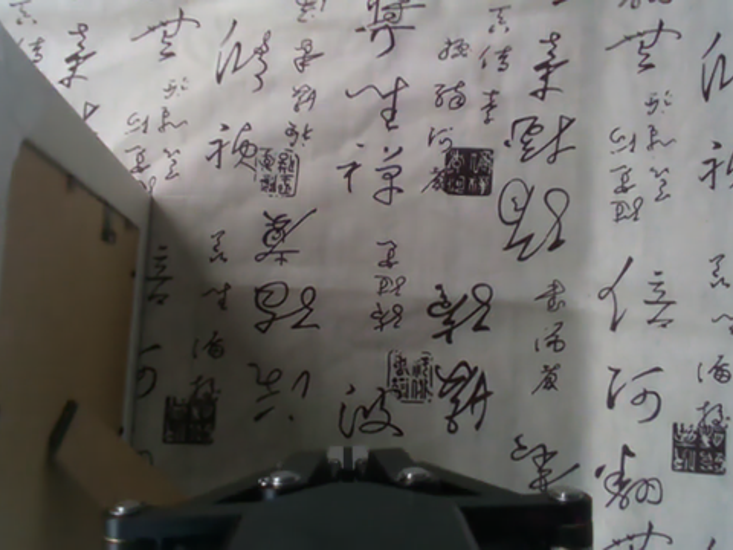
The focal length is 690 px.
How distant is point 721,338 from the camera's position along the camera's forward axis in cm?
41.6

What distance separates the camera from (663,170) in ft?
1.403

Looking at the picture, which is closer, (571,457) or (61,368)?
(61,368)

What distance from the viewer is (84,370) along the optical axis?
316mm

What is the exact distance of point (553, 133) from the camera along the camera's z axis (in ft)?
1.422

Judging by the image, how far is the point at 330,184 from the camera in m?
0.438

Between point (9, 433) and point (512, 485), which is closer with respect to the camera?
point (9, 433)

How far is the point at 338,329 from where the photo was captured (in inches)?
16.89

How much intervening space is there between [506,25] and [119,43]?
9.91 inches

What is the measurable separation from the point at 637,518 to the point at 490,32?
310 millimetres

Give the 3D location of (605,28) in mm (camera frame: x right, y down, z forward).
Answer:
(151, -156, 437)

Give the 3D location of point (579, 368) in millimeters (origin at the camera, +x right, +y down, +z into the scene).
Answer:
(129, 57, 420)

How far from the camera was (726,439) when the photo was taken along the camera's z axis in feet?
1.351

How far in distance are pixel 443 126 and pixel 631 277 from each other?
14.8 cm

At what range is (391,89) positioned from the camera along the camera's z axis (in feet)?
1.447

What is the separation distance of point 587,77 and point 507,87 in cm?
5.0

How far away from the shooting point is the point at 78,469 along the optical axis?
28.1cm

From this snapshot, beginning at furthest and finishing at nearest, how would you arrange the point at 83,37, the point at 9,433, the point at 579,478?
the point at 83,37 > the point at 579,478 > the point at 9,433

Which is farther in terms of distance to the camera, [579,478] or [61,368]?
[579,478]

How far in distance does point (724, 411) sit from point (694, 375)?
0.027 meters

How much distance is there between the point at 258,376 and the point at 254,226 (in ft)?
0.310

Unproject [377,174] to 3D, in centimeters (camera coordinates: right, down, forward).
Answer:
(0.7, -6.4, 43.7)

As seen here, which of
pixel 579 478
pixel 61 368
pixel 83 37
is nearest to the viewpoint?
pixel 61 368
